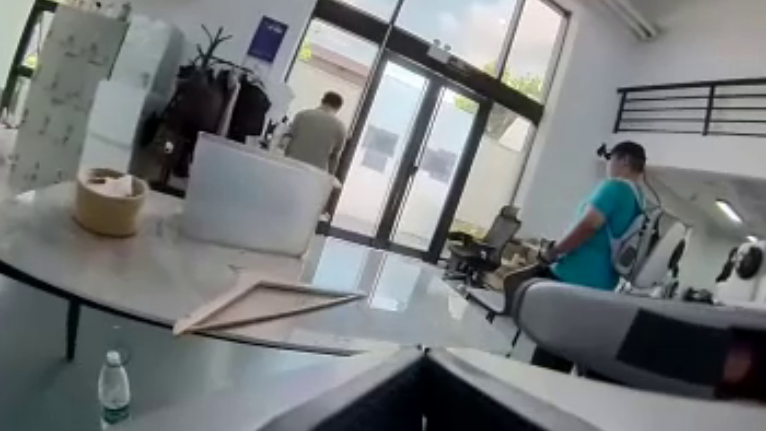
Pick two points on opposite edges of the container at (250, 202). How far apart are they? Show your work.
Physical size ≈ 32.3 cm
Edge pixels: (188, 182), (315, 218)
Size in pixels = √((315 − 188)² + (218 − 182)²) = 132 px
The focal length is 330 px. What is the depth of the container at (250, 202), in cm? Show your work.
Distance from the camera = focal length × physical size ÷ size in pixels = 330 × 32.3 ÷ 132 = 80.7 cm
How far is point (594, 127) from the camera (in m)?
4.982
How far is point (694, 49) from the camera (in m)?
3.975
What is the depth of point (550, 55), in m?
4.896
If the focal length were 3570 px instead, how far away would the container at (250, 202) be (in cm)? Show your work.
Distance from the camera = focal length × physical size ÷ size in pixels = 3570 × 32.3 ÷ 132 = 873.6 cm
